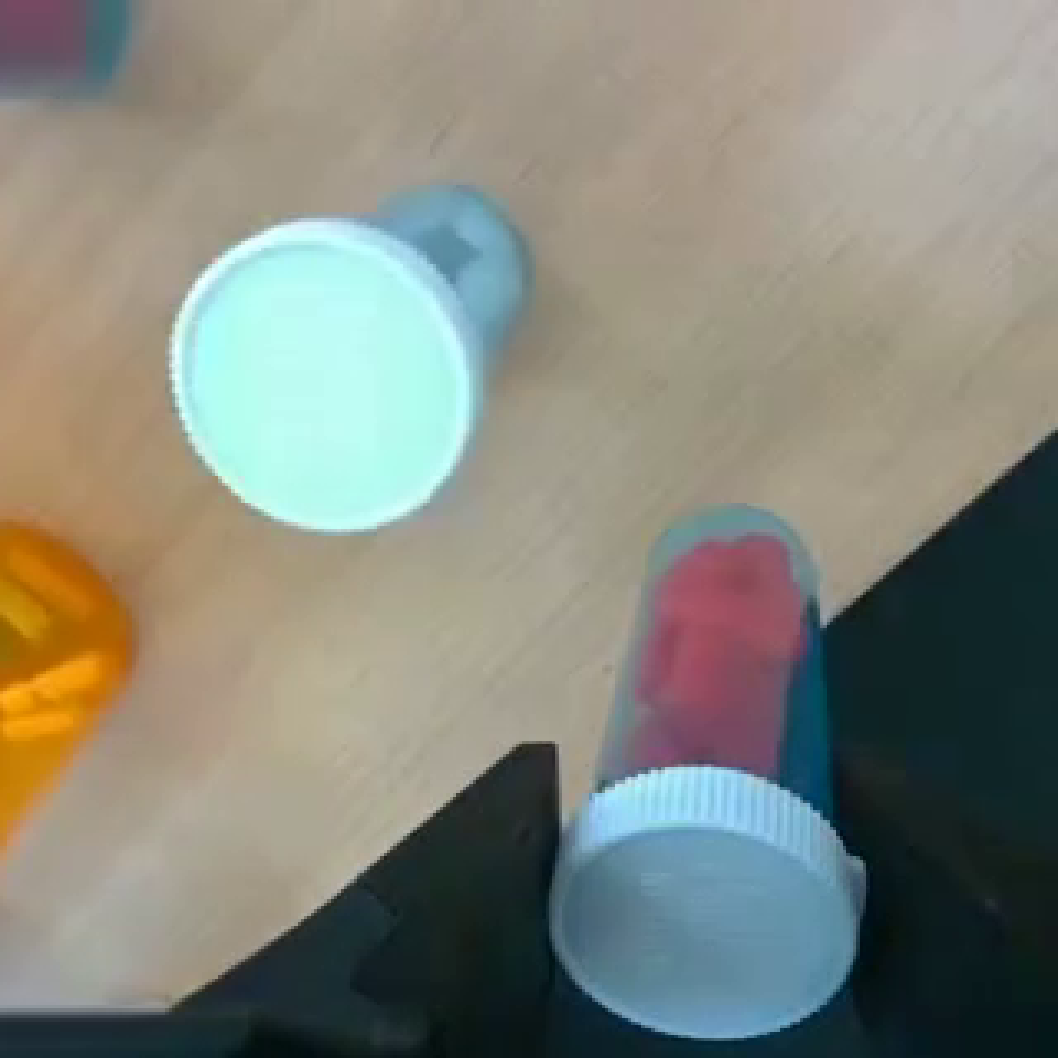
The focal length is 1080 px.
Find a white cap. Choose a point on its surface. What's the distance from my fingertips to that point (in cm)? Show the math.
Where the fingertips would meet: pixel (697, 792), depth ≈ 11.0 cm
White cap: pixel (709, 881), depth ≈ 8.6 cm
Forward = object depth - fingertip depth = 8.6 - 11.0 = -2.4 cm
Right of the fingertips ≈ -0.1 cm
Down from the fingertips ≈ 0.3 cm
Total distance = √(forward² + right² + down²) = √((-2.4)² + (-0.1)² + 0.3²) = 2.4 cm
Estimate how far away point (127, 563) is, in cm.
16.7
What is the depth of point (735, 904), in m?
0.087
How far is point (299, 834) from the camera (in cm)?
19.0
